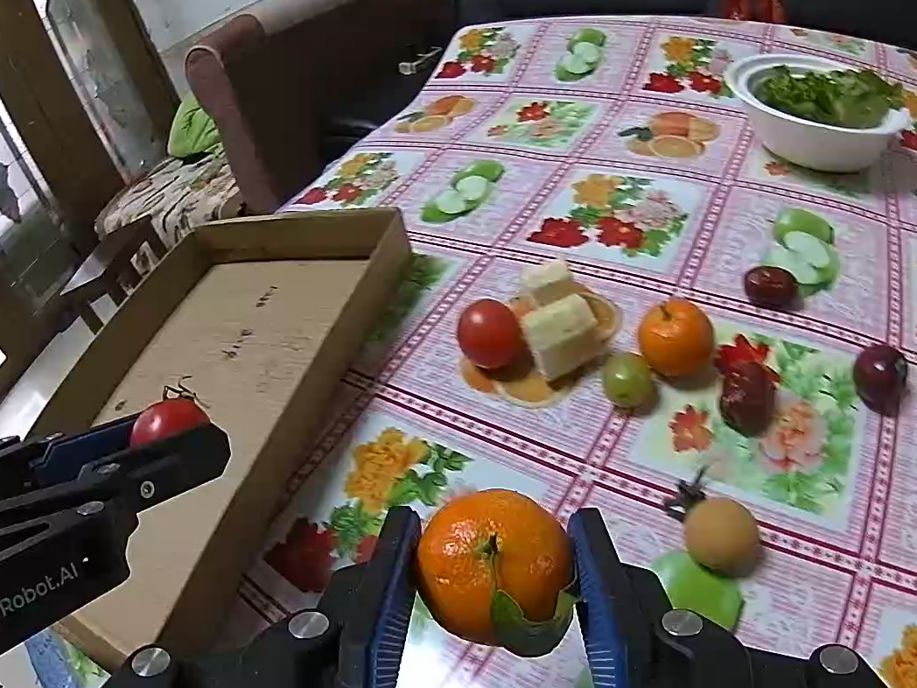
[request] the tomato at (487, 328) broader than 0.01 meters
Reply YES or NO.
[reply] YES
[request] What's nearer the camera in this picture, the bowl at (818, 146) or the wooden stool at (104, 272)?
[reply] the bowl
[request] Distance of the box at (255, 316) from the lens in meters?
[reply] 0.339 meters
